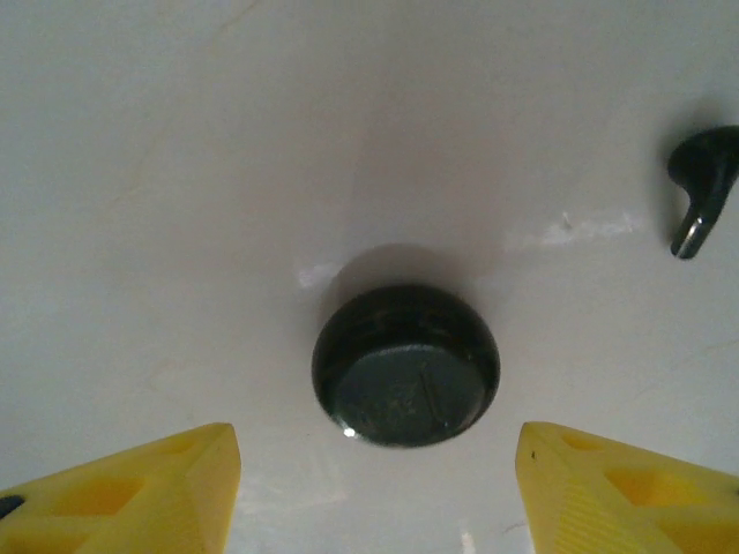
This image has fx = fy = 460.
Prompt: Quick sanity check: the black round case at pixel (404, 367) more than 0.05 metres out from the camera? Format: JSON
Response: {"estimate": true}

Prompt: How far does the white counter at pixel (174, 173) lie from the point of view of this shot? Use m. Format: JSON
Response: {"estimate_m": 0.104}

Prompt: The spot at (379, 64) or the spot at (81, 493): which one is farther away from the camera? Format: JSON
Response: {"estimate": "spot at (379, 64)"}

